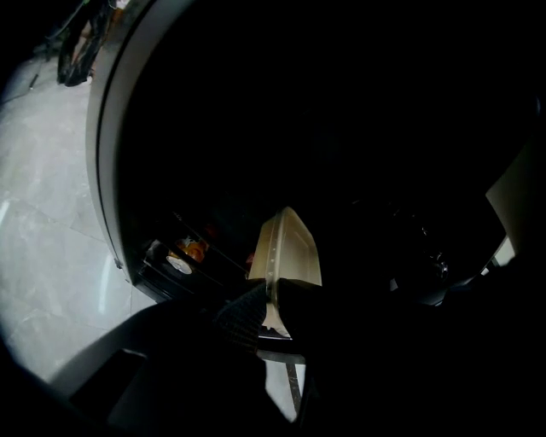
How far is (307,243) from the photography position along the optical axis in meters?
0.212
